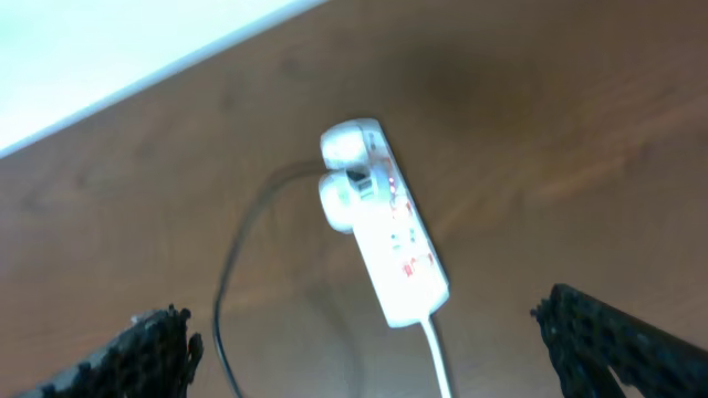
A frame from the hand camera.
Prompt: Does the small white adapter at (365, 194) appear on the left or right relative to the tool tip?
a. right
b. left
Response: a.

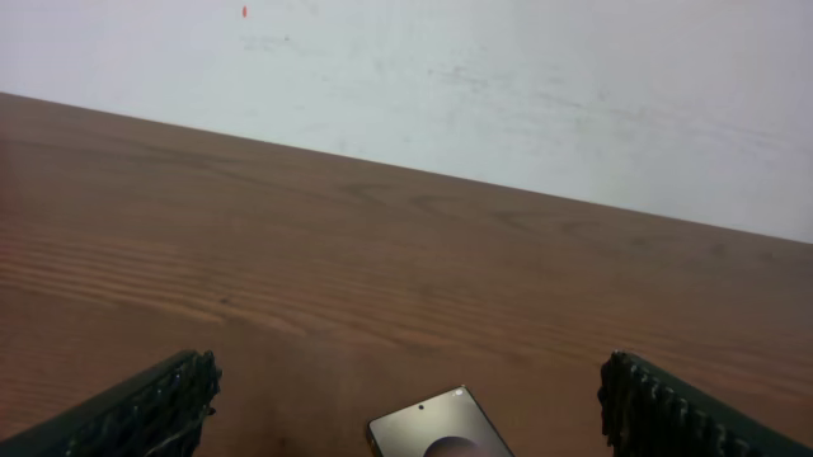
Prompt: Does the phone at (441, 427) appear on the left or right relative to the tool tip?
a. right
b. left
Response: a.

